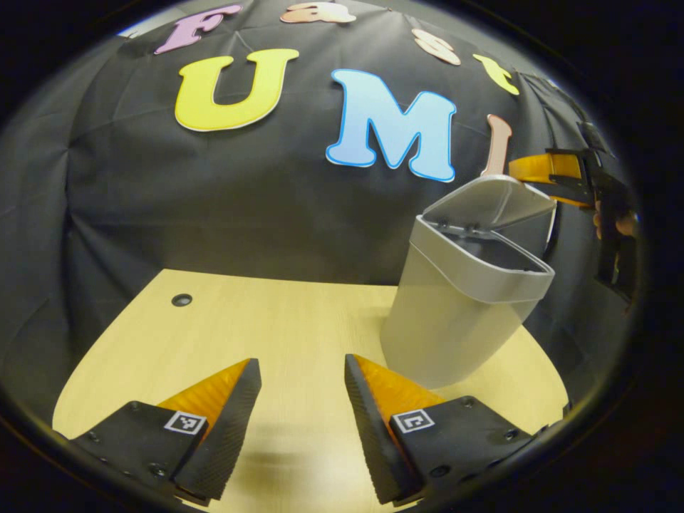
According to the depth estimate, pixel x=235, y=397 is 8 centimeters from the camera.
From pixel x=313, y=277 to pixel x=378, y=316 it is 22 centimeters.
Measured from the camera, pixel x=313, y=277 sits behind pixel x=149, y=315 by 27 centimeters.
